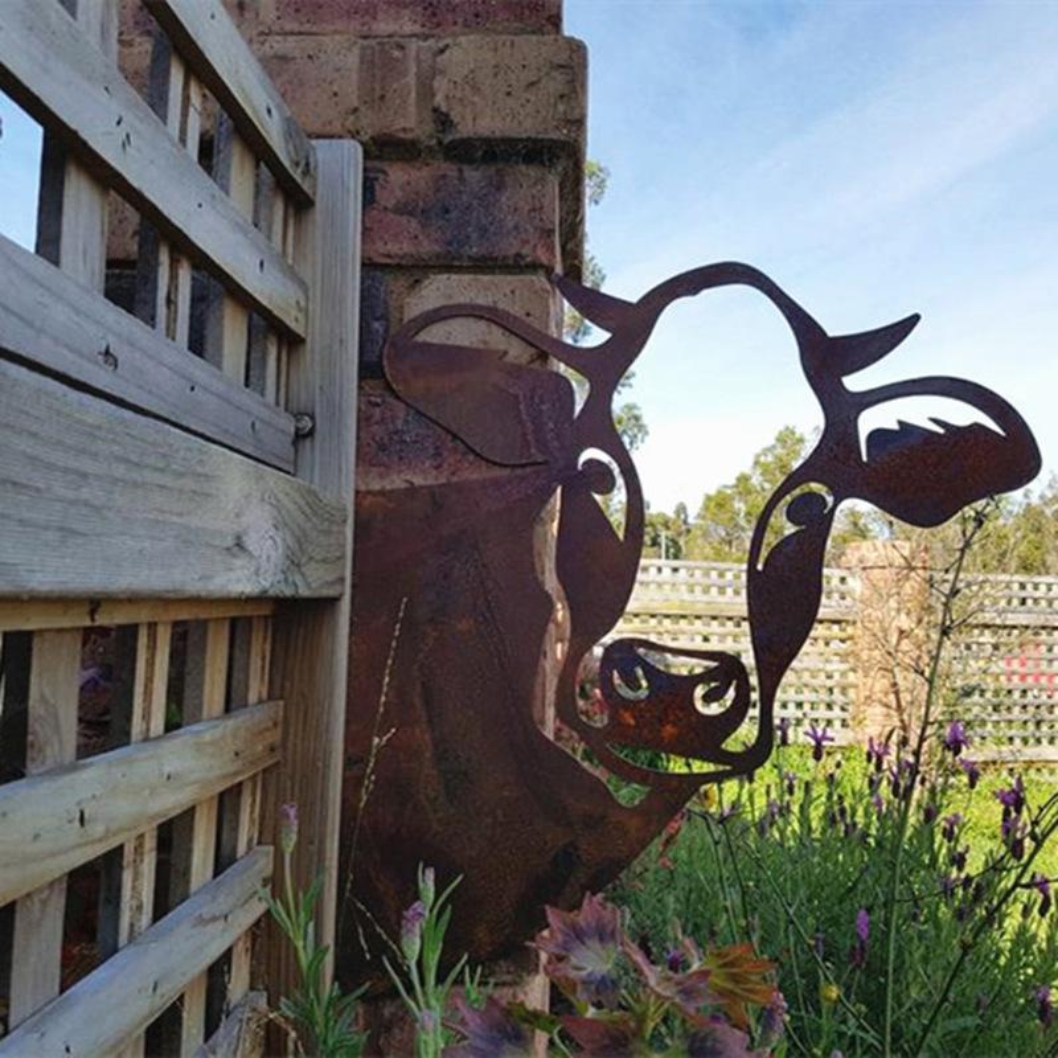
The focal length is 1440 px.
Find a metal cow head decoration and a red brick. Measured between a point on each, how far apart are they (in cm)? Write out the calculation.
Metal cow head decoration: pixel (505, 612), depth ≈ 119.4 cm
Red brick: pixel (459, 214), depth ≈ 121.9 cm
Gap across the image ≈ 33.8 cm
Depth gap = 121.9 - 119.4 = 2.5 cm
Total distance = √(gap across the image² + depth gap²) = √(33.8² + 2.5²) = 33.9 cm
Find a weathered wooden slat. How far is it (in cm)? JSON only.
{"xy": [331, 471], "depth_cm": 116.7}
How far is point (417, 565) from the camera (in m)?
1.20
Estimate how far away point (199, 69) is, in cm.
97.2
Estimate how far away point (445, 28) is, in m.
1.24
